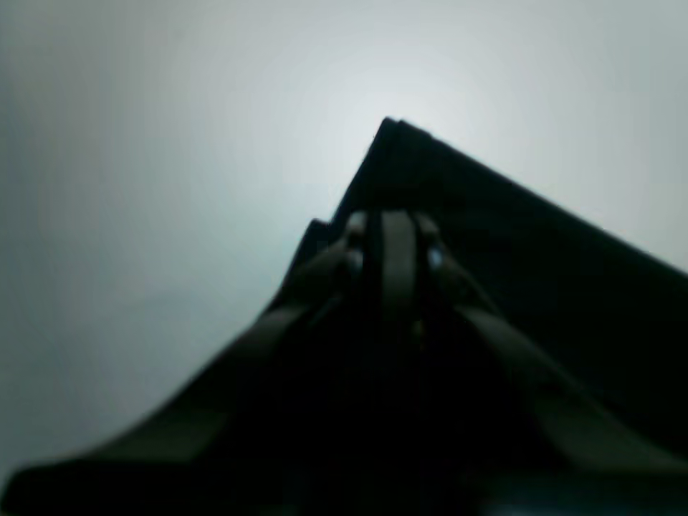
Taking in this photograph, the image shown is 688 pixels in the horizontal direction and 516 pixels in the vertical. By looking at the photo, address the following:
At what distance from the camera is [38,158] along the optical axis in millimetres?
188

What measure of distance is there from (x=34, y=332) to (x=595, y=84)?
1.028 ft

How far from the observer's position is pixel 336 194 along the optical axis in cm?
19.5

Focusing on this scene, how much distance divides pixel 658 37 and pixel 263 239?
0.275 m

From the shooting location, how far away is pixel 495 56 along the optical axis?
21.6 cm

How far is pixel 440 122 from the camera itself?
20.6cm

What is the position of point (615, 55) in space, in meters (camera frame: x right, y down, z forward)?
(0.166, -0.124, 0.223)

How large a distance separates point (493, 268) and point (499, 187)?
43 millimetres

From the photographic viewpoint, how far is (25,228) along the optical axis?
0.604 ft

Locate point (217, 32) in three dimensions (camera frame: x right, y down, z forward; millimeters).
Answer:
(-64, -115, 205)

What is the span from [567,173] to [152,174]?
0.703ft

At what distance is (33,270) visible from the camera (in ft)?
0.596

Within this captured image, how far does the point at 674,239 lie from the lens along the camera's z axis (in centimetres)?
20.3

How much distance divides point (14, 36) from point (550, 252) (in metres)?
0.274

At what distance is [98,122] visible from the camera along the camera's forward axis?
7.60 inches

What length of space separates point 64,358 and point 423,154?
0.187 m

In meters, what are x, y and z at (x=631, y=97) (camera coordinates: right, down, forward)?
(0.173, -0.097, 0.218)

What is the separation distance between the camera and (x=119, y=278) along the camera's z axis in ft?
0.601
